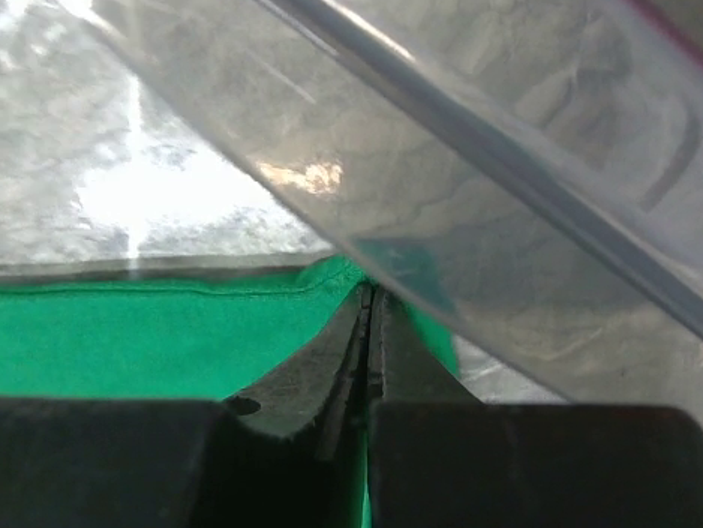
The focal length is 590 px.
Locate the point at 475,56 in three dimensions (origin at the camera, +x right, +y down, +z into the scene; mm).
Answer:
(27, -45, 124)

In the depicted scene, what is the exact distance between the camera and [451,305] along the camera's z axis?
0.157 meters

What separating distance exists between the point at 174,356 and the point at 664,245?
5.43 inches

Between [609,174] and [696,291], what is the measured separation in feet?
0.133

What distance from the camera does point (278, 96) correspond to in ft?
0.447

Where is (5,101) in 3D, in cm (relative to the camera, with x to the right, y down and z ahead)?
(-8.5, -4.0, 14.8)

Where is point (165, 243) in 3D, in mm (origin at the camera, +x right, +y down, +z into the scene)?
(-50, -6, 162)

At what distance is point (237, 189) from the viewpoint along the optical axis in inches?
5.91

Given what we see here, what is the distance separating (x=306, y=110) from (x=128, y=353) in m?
0.094

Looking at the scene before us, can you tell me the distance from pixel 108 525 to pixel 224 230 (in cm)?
12.9

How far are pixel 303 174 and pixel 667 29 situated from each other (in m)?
0.088

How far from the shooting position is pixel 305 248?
156mm

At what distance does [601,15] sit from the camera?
0.116 meters

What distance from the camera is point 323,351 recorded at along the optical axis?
0.331 ft

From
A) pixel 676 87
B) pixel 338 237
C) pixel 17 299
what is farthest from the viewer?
pixel 17 299

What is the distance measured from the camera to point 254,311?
0.165 meters

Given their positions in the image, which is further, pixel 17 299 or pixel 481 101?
pixel 17 299

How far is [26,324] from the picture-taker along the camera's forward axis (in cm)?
18.0

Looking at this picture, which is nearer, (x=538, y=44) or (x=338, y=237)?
(x=538, y=44)

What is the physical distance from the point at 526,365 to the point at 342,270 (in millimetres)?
58

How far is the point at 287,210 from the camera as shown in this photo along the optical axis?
15.1 cm

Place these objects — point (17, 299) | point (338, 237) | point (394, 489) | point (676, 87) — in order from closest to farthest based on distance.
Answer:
point (394, 489)
point (676, 87)
point (338, 237)
point (17, 299)

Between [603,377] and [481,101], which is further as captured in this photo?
[603,377]
